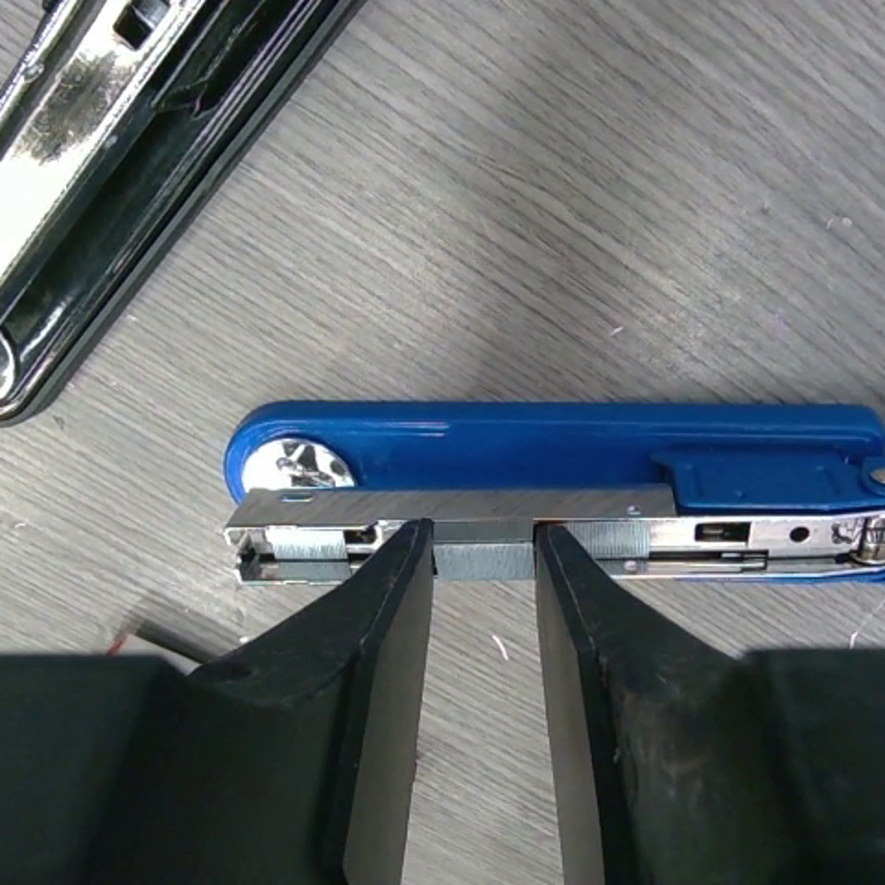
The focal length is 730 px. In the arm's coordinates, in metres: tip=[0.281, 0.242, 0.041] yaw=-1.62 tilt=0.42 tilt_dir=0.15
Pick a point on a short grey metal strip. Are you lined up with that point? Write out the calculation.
Short grey metal strip: pixel (487, 555)
Where the gripper would land: (484, 529)
Offset right in the image ≈ 0.000 m
Offset up in the image ≈ -0.006 m
Image right, in the arm's axes = (cos(yaw), sin(yaw)) = (cos(-1.62), sin(-1.62)) = (-0.049, -0.999)
Image up, in the arm's axes = (-sin(yaw), cos(yaw)) = (0.999, -0.049)
Move = offset right × image right + offset up × image up = 0.000 × (-0.049, -0.999) + (-0.006) × (0.999, -0.049) = (-0.006, 0.000) m
Target = tip + move = (0.281, 0.242) + (-0.006, 0.000) = (0.275, 0.242) m
Distance to move = √((-0.006)² + 0.000²) = 0.006 m
Lined up (within 0.02 m)? 0.006 < 0.02, so yes
